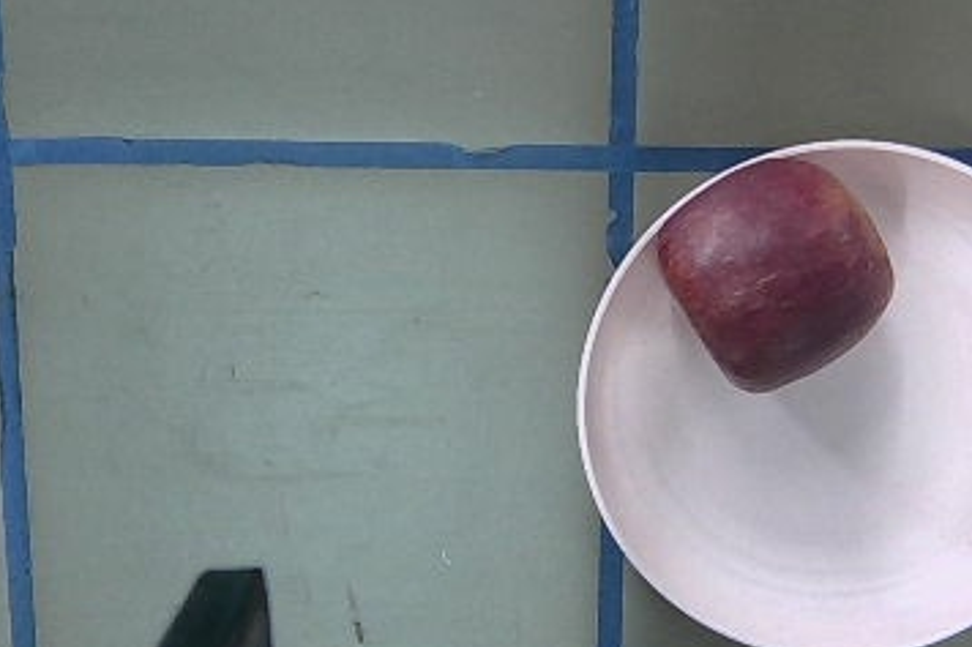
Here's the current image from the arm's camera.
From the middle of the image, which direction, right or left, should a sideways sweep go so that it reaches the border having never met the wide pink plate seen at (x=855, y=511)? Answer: left
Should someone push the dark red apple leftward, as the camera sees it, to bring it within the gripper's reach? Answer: yes
